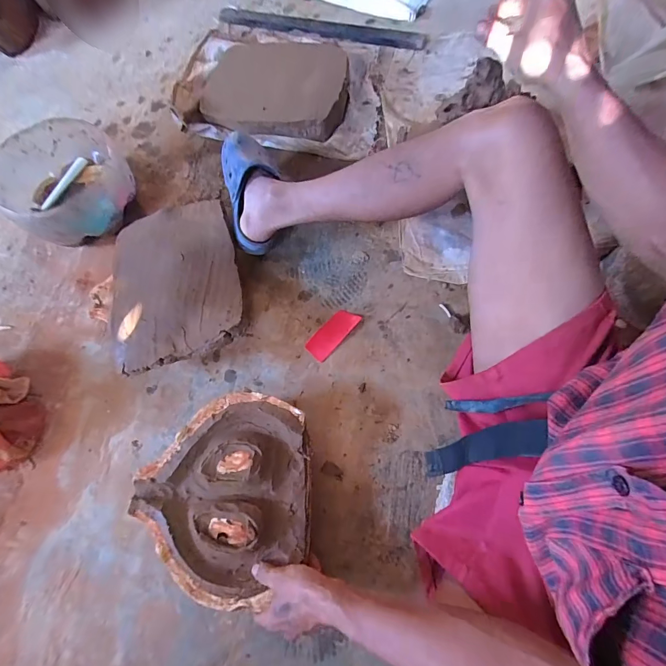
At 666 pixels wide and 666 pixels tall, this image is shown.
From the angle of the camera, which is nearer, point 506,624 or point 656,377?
point 656,377

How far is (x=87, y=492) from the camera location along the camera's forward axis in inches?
22.76

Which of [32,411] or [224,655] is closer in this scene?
[224,655]

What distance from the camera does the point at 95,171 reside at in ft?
2.543

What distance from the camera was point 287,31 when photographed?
94.5 cm

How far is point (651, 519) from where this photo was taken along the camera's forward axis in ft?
0.636

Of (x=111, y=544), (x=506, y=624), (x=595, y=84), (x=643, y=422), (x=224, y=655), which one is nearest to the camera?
(x=643, y=422)

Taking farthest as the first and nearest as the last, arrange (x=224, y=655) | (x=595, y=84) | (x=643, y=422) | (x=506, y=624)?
(x=224, y=655) > (x=595, y=84) > (x=506, y=624) > (x=643, y=422)

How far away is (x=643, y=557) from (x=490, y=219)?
0.395 meters

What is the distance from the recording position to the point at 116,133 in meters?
0.859

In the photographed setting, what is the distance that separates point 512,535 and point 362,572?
0.766 ft

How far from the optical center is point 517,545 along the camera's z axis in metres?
0.377

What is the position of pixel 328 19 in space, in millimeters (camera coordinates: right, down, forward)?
(-13, -818, 937)

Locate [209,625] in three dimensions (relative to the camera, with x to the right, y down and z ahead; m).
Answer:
(-0.174, 0.412, 0.505)

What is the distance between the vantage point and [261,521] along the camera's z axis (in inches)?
19.75

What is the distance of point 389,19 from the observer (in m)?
0.916

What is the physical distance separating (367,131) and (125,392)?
72.7 centimetres

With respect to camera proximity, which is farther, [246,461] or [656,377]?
[246,461]

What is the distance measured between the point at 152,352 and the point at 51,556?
34.0cm

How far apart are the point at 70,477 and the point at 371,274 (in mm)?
620

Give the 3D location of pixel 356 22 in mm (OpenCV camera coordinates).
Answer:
(59, -789, 911)

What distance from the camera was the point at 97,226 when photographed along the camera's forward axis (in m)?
0.693

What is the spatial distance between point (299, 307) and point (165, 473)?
347 mm
